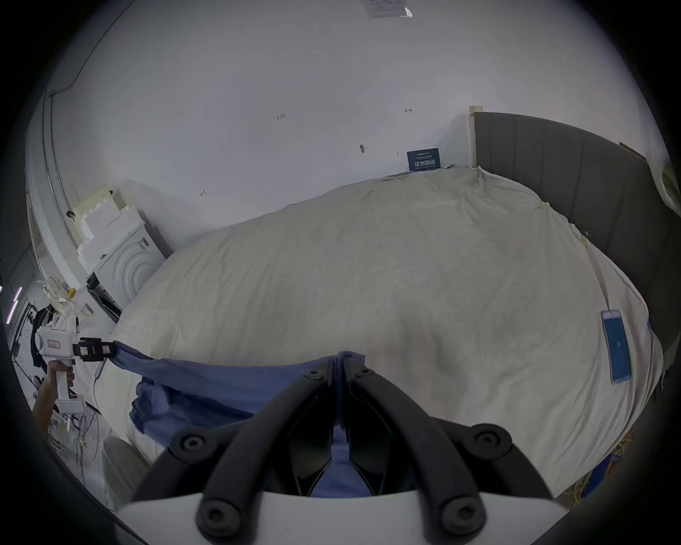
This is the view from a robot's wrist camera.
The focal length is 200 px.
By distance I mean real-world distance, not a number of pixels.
Please give distance of the spot at (226, 324) from the spot at (180, 199). Reply in plain English.
I get 46.1 in.
Depth to the spot at (226, 324), please. Reply in plain English.
Its depth is about 17.1 in.
How far apart are the spot at (219, 364) and the spot at (384, 305) in real space, point to point? Reply in plain English.
14.3 in or so.
Am I right that the spot at (384, 305) is closer to the camera than the spot at (240, 267), or not? Reply YES or NO.
YES
what's the real distance the spot at (240, 267) to the spot at (433, 141)
Reply in plain English.
Best guess: 41.8 in.
Which one is farther, camera-wise: the spot at (345, 263) or the spot at (219, 364)? Reply in plain English.
That would be the spot at (345, 263).
Which is nearer to us in this shot, the spot at (433, 141) or the spot at (180, 199)? Reply in plain English.
The spot at (433, 141) sits closer.
